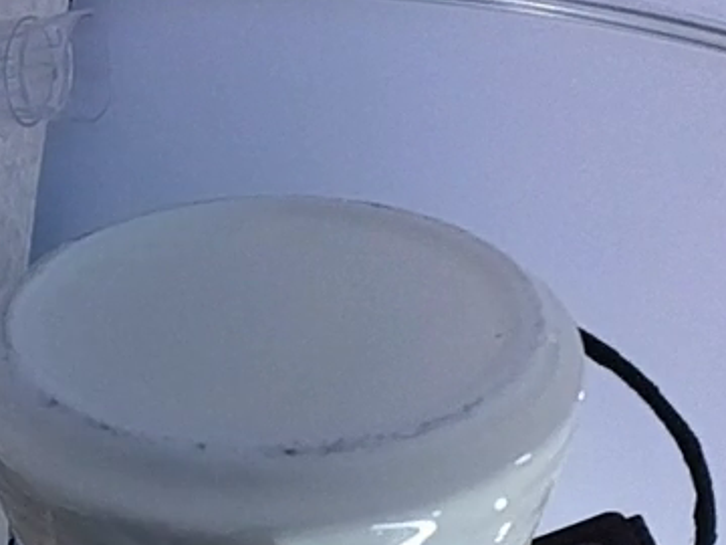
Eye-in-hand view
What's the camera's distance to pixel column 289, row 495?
3.2 inches

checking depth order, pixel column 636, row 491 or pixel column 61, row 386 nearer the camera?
pixel column 61, row 386

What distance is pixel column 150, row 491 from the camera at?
3.1 inches

